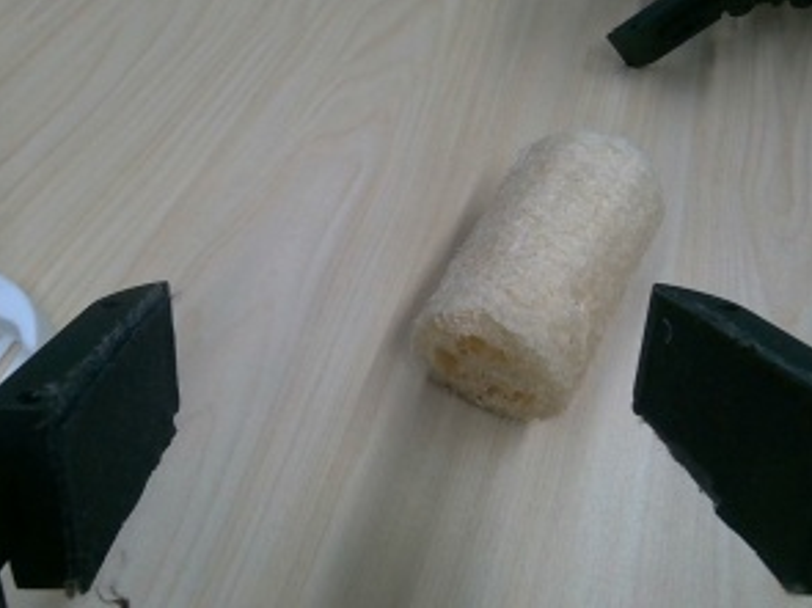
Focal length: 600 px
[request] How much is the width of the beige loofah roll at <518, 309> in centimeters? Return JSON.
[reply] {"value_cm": 4.5}
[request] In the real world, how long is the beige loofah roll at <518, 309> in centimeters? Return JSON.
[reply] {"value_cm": 8.9}
